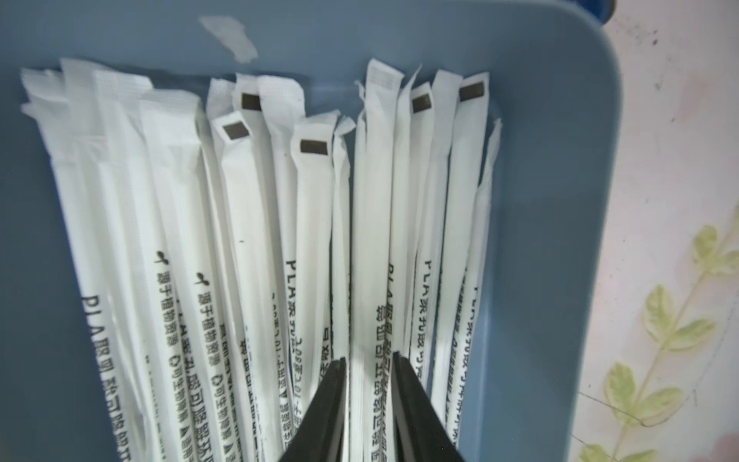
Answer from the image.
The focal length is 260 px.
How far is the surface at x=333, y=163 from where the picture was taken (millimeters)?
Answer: Looks like 94 mm.
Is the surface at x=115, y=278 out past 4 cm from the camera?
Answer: yes
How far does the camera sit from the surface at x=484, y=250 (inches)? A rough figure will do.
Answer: I'd estimate 5 in.
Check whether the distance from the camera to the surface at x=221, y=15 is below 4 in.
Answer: yes
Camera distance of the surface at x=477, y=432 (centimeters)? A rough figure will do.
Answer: Its depth is about 14 cm.
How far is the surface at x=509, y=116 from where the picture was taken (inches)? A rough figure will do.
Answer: It's 4 in away.
